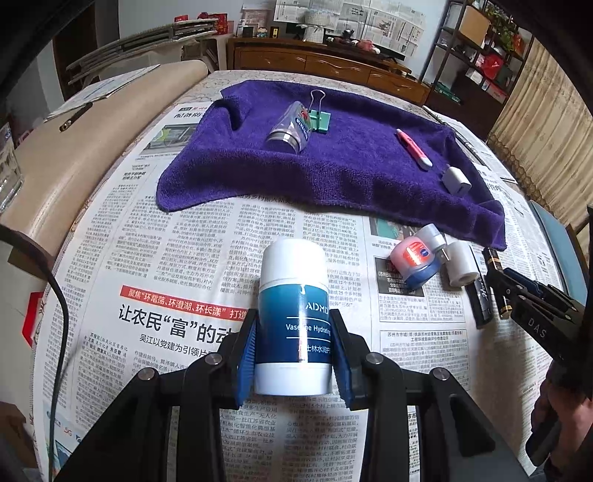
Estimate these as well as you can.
Which horizontal direction does the white cylinder at [293, 340] take toward the newspaper at [155, 287] in this image, right or left? Format: JSON
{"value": "left"}
If the purple towel at [377, 188] stays put, which way does the newspaper at [155, 287] go to reach it, right or left? Format: JSON
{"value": "right"}
The white cylinder at [293, 340] won't move. To reach it, does the purple towel at [377, 188] go up or down in the image? Format: JSON
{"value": "down"}
Is the width of the white cylinder at [293, 340] smaller than 7 cm? Format: JSON
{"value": true}
For the white cylinder at [293, 340] to reach the purple towel at [377, 188], which depth direction relative to the camera is needed: farther or closer? Format: JSON
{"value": "farther"}
Which way in the image, up or down, should the robot move the purple towel at [377, 188] to put it at the newspaper at [155, 287]? Format: JSON
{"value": "down"}
Is the newspaper at [155, 287] positioned nearer to the camera than the white cylinder at [293, 340], or farther away from it? Answer with closer or farther. Format: JSON
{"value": "farther"}
